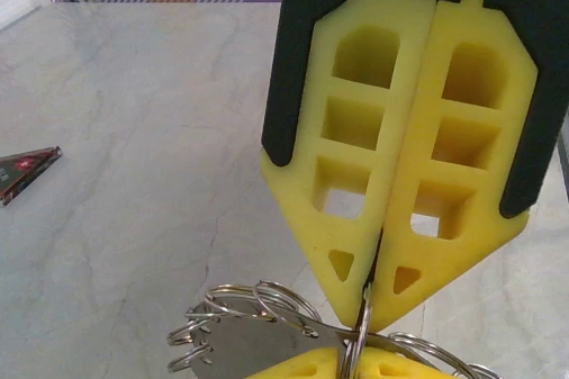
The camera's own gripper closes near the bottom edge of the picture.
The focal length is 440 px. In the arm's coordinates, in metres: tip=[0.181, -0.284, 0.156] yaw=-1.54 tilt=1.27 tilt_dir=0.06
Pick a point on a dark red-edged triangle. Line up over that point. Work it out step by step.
Dark red-edged triangle: at (15, 172)
Spot straight below the gripper: (348, 372)
Offset right in the picture ≈ -0.291 m
Offset up in the picture ≈ 0.244 m
Picture right, in the arm's axes = (cos(yaw), sin(yaw)) = (cos(-1.54), sin(-1.54)) = (0.031, -1.000)
Picture up, in the arm's axes = (-sin(yaw), cos(yaw)) = (1.000, 0.031)
Move = offset right × picture right + offset up × picture up = -0.291 × (0.031, -1.000) + 0.244 × (1.000, 0.031) = (0.235, 0.299) m
New position = tip + move = (0.181, -0.284) + (0.235, 0.299) = (0.416, 0.015) m
Length of the move = √(0.235² + 0.299²) = 0.380 m
Lined up already (within 0.02 m)? 0.380 ≥ 0.02, so no
